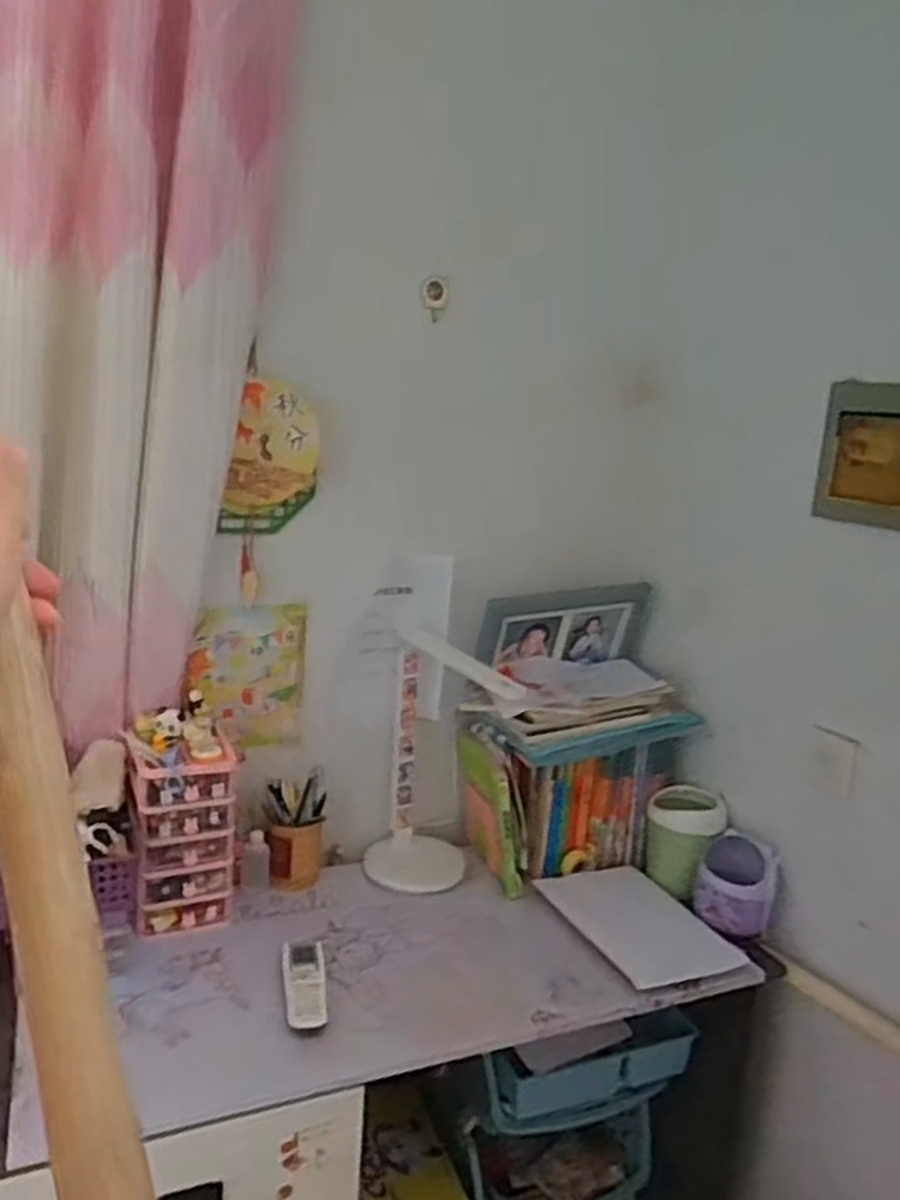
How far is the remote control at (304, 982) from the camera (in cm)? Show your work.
Opposite edges: (301, 942), (308, 1034)
Real span parallel to the image plane ≈ 12.6 cm
Span in the image = √((308 - 301)² + (1034 - 942)²) = 92 px
Focal length ≈ 870 px
Depth = focal length · real span / span in the image = 870 · 12.6 / 92 = 119.2 cm
